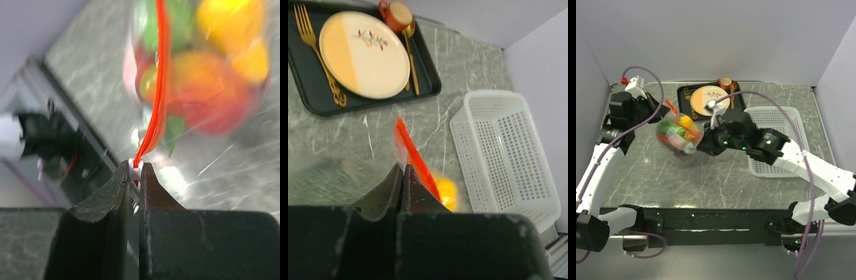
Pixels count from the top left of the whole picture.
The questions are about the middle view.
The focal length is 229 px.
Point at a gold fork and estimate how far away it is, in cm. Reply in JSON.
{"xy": [316, 49], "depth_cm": 44.9}
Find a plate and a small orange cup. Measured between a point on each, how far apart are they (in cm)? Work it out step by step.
Plate: pixel (364, 53), depth ~ 50.5 cm
Small orange cup: pixel (395, 13), depth ~ 52.9 cm
Difference in the image plane ~ 12.5 cm
Depth difference = 52.9 - 50.5 = 2.4 cm
Distance = sqrt(difference in the image plane**2 + depth difference**2) = sqrt(12.5**2 + 2.4**2) = 12.7 cm
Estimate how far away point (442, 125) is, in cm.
58.9
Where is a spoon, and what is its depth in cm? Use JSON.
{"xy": [410, 28], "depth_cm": 58.8}
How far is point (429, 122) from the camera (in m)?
0.567
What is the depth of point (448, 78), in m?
0.652
